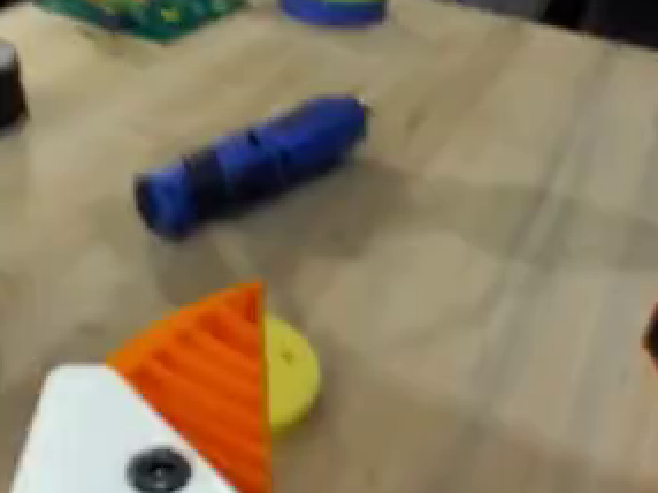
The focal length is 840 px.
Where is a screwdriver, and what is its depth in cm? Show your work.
Pixel: (254, 162)
Opposite edges: (239, 129), (269, 199)
Size in the image = sqrt((269 - 239)^2 + (199 - 129)^2) = 76 px
Real size: about 5.0 cm
Depth = focal length * real size / size in the image = 840 * 5.0 / 76 = 55.3 cm
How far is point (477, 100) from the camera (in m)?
0.743
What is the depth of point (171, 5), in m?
0.874
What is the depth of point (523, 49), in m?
0.860
